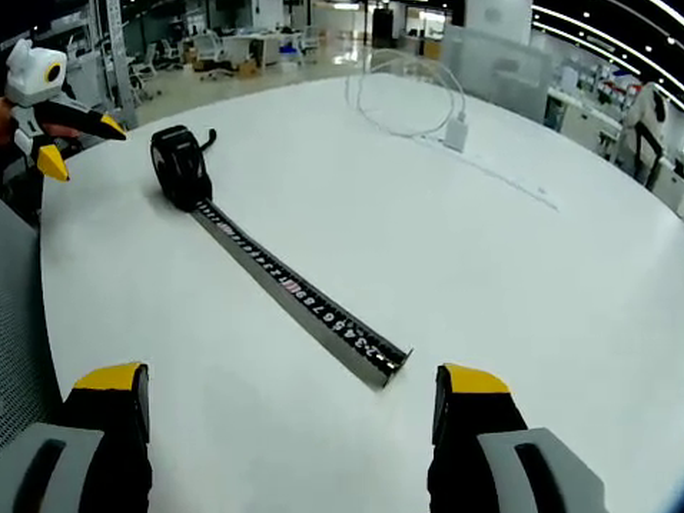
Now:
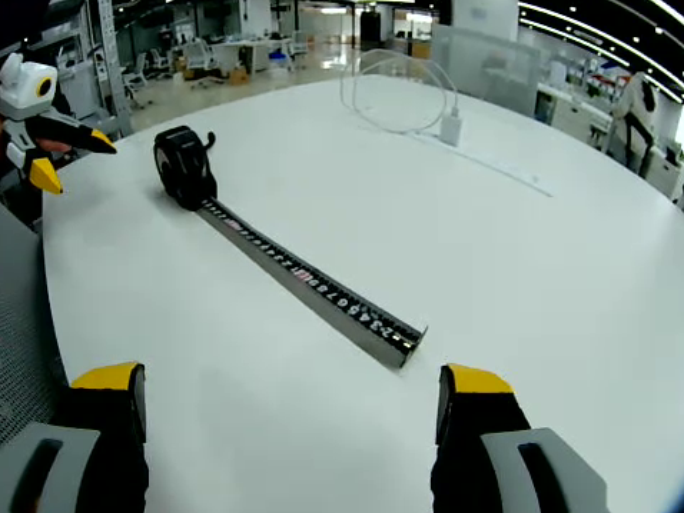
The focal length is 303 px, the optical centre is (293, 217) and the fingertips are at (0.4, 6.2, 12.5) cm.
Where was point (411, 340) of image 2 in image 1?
[395, 361]
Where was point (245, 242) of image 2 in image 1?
[236, 247]
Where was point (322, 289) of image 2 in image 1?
[309, 302]
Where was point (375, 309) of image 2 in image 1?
[361, 326]
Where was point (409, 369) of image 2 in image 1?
[393, 388]
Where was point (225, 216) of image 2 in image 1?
[218, 219]
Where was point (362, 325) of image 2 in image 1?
[347, 342]
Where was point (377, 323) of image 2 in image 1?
[361, 341]
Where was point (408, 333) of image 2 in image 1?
[393, 353]
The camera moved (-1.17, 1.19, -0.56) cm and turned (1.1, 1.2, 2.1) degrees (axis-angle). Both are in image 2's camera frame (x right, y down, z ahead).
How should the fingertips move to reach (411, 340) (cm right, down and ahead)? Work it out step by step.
Match in image 1: (395, 361)
Lens distortion: too large to triangulate
Depth ~ 17.3 cm
Right of the camera ~ 7.6 cm
Down from the camera ~ 7.9 cm
From the fingertips = (right, down, depth) - fingertips = (7.6, 7.9, 17.3) - (0.4, 6.2, 12.5) = (7.2, 1.7, 4.8) cm
Is that point where the fingertips would close? no
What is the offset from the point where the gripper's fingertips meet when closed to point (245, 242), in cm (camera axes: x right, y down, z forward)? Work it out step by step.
Match in image 1: (236, 247)
Lens distortion: small
Without the rotation = (236, 247) rotated by (-1.1, -1.2, -2.1) degrees = (231, 255)
Disparity in x = 231 - 245 = -14 px
Pixels from centre = 231 - 293 = -62 px
Depth = (focal length * move right - pixels from centre * move ahead) / disparity = (303 * (-1.17) - (-62) * (-0.56)) / (-14) = (-354.51 - 34.72) / (-14) = -389.23 / (-14) = 27.8 cm
Right of the camera = (x - centre x) * depth / focal length = (245 - 293) * 27.8 / 303 = -4.4 cm
Down from the camera = (y - centre y) * depth / focal length = (242 - 217) * 27.8 / 303 = 2.3 cm
From the fingertips = (right, down, depth) - fingertips = (-4.4, 2.3, 27.8) - (0.4, 6.2, 12.5) = (-4.8, -3.9, 15.3) cm
Is that point where the fingertips would close? no
